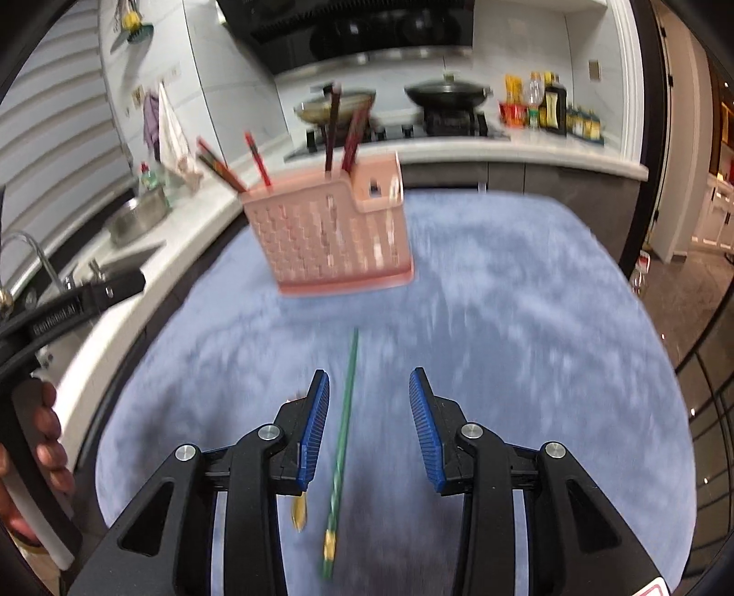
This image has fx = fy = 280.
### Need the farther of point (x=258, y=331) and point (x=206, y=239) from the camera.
point (x=206, y=239)

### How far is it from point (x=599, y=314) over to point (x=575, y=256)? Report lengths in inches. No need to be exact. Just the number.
5

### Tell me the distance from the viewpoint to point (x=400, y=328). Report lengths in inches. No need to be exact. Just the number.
12

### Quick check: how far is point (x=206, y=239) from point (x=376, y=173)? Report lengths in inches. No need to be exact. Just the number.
18

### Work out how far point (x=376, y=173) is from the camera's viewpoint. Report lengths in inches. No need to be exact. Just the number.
12

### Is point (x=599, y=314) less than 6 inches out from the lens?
No.

